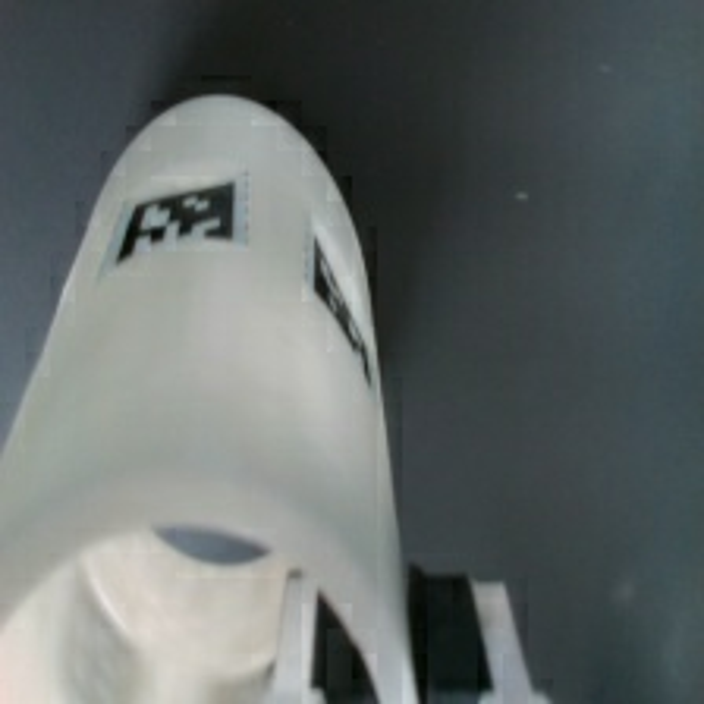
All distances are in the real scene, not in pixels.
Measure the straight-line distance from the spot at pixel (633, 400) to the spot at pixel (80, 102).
18.7 centimetres.
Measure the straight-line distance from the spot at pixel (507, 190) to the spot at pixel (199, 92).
9.6 centimetres.
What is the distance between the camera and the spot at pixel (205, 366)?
8.9 centimetres.
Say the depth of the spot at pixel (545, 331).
16.6 centimetres.
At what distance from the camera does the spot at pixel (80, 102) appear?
15.0 centimetres.
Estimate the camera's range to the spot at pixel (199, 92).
15.0 centimetres.
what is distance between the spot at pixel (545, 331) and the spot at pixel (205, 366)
11.9 centimetres.
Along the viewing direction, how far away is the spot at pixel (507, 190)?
15.7 centimetres.
